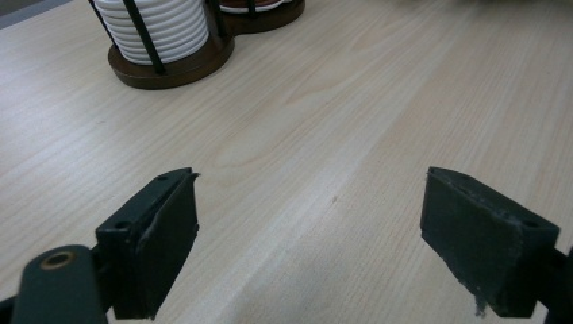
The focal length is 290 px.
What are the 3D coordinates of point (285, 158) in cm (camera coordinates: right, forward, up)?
(0.0, 17.8, 0.2)

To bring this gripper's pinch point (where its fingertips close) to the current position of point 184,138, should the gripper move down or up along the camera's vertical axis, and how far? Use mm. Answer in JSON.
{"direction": "up", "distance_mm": 23}

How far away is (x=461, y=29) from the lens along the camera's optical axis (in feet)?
0.854

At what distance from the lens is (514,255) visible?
0.064 meters

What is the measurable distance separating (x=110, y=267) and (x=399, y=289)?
0.114 m

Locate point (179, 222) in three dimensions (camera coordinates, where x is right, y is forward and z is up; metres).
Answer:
(-0.031, 0.084, -0.017)

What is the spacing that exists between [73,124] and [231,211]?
0.144 m

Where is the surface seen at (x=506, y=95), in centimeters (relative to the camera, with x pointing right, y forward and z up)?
(15.3, 20.3, 4.7)

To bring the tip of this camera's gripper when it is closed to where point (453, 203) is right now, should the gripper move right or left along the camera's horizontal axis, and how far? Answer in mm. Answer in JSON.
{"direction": "right", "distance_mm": 37}

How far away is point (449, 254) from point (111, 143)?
20.2 cm

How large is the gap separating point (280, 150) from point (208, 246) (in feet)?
0.232

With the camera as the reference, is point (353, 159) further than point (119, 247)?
Yes

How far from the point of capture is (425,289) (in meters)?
0.128

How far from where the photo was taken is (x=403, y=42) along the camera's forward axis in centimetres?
25.1

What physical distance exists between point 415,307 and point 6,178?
242 millimetres

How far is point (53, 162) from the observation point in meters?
0.188

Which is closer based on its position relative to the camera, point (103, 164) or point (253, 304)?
point (253, 304)

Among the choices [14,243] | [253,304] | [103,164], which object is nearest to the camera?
[253,304]

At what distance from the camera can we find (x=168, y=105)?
0.217 meters

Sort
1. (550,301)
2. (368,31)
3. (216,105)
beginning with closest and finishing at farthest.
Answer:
1. (550,301)
2. (216,105)
3. (368,31)

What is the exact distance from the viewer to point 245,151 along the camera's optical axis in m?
0.184

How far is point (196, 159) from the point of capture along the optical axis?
7.17 inches

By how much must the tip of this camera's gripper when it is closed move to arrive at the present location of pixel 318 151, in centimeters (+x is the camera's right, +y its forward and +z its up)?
(1.0, 6.7, 1.4)

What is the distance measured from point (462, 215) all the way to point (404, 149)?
0.340 feet

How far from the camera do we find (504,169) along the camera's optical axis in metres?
0.164

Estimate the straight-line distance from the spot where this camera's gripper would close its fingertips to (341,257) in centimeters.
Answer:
4.8

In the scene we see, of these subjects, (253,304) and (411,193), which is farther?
(411,193)
